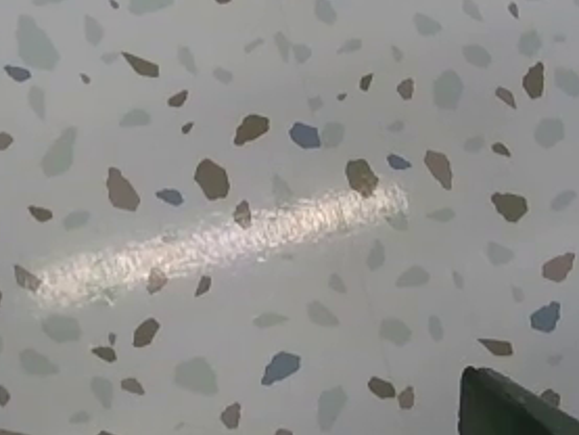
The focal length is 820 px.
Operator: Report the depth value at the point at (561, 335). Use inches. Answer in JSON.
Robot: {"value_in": 15.6}
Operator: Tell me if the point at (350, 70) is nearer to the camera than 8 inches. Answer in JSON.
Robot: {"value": false}
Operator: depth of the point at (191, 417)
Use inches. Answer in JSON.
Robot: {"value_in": 13.5}
